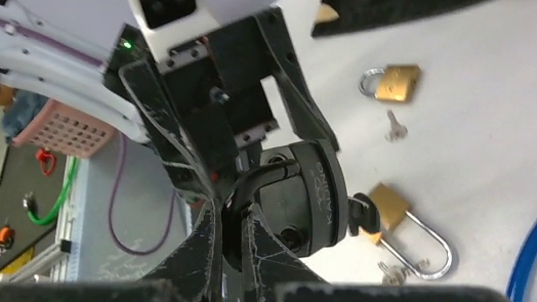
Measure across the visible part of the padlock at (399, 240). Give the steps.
True size ≈ 4.6 cm
Opposite edges: (389, 251), (420, 220)
Size in pixels = √((420 - 389)² + (251 - 220)²) = 44 px
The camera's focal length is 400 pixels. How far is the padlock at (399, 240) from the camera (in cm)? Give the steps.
Distance = focal length × true size / size in pixels = 400 × 4.6 / 44 = 41.8 cm
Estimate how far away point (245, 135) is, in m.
0.33
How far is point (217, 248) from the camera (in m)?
0.10
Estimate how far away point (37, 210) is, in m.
1.15
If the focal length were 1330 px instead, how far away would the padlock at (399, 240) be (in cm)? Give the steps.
Distance = focal length × true size / size in pixels = 1330 × 4.6 / 44 = 139.0 cm
